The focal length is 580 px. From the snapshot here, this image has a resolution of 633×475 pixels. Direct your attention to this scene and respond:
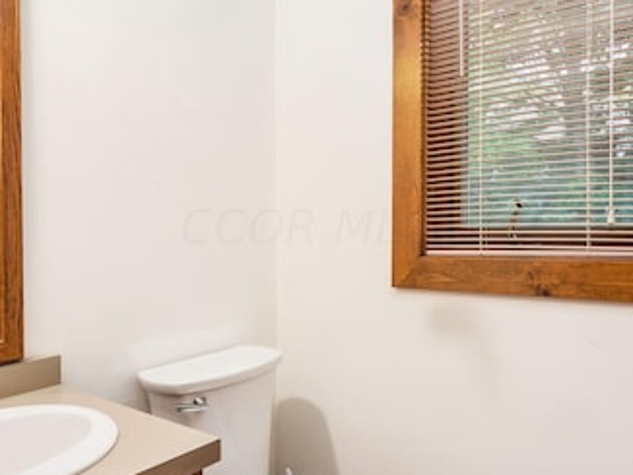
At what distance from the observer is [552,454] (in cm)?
150

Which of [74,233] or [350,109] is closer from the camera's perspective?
[74,233]

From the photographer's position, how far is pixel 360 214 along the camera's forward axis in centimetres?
182

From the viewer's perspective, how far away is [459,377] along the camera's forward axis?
5.37 feet

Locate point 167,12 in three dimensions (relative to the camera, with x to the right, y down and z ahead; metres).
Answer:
(-0.43, -0.65, 1.65)

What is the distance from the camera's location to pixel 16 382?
1298 mm

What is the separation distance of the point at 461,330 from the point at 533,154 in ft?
1.69

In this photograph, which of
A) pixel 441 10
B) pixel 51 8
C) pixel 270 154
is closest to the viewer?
pixel 51 8

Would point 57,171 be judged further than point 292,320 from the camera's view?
No

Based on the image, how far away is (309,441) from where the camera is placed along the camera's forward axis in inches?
77.8

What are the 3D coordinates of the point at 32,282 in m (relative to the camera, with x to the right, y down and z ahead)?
(-0.67, 0.10, 1.36)

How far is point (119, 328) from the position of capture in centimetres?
154

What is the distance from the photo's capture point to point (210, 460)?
3.41ft

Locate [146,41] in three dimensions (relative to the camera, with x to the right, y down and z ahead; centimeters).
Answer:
(-47, -55, 160)

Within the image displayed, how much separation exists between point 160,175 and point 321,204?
0.54 m

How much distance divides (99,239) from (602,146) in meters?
1.28

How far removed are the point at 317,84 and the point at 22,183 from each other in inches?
38.4

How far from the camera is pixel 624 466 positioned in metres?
1.40

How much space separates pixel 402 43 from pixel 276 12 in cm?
54

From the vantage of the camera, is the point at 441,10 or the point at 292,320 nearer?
the point at 441,10

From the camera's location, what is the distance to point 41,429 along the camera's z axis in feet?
3.80

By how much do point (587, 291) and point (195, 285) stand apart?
1.07 metres

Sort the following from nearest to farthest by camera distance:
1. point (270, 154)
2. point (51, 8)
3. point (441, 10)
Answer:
point (51, 8)
point (441, 10)
point (270, 154)
